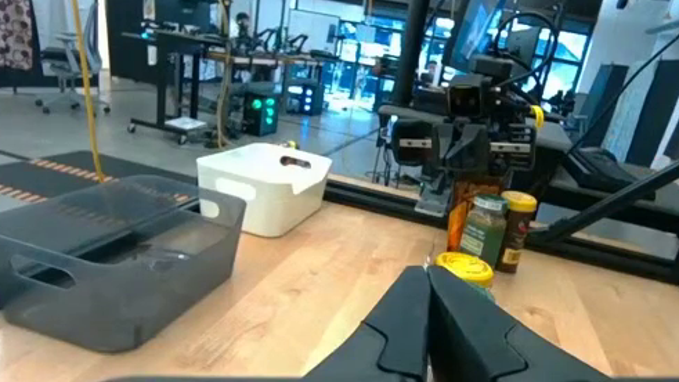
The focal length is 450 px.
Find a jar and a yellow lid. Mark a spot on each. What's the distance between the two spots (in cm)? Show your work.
Jar: pixel (486, 219), depth: about 57.5 cm
Yellow lid: pixel (468, 266), depth: about 35.2 cm
Difference across the image: about 7.5 cm
Depth difference = 57.5 - 35.2 = 22.3 cm
Total distance = sqrt(difference across the image^2 + depth difference^2) = sqrt(7.5^2 + 22.3^2) = 23.5 cm
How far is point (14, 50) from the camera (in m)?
4.780
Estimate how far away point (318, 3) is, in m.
5.032
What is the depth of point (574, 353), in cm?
46.2
